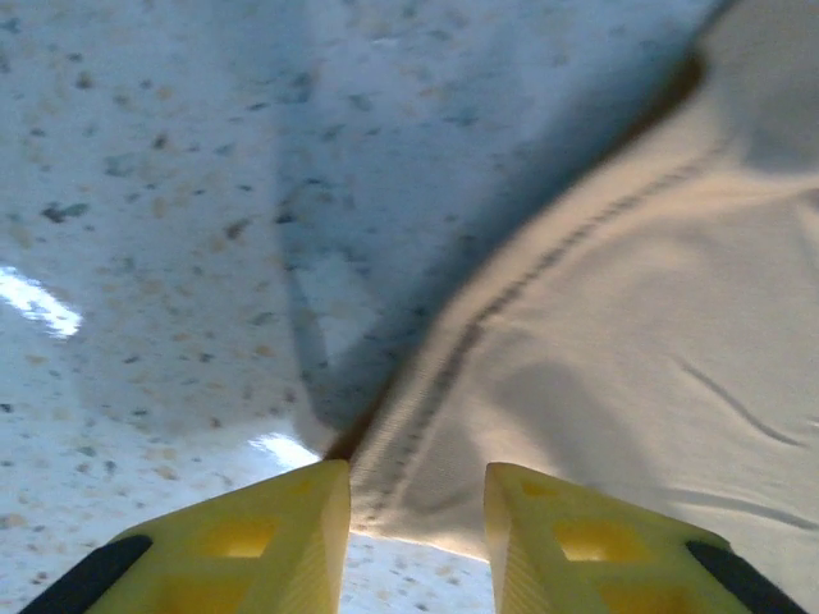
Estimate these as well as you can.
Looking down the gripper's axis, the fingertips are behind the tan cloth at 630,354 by 42 mm.
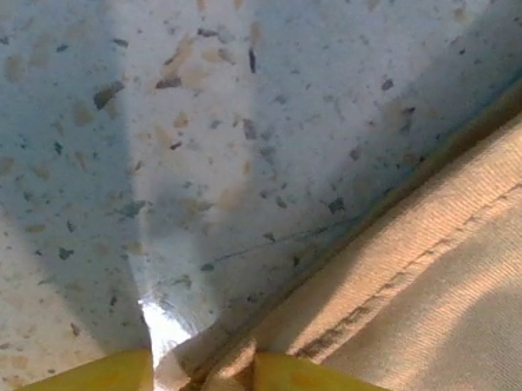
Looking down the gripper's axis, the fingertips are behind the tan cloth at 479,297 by 7 mm.
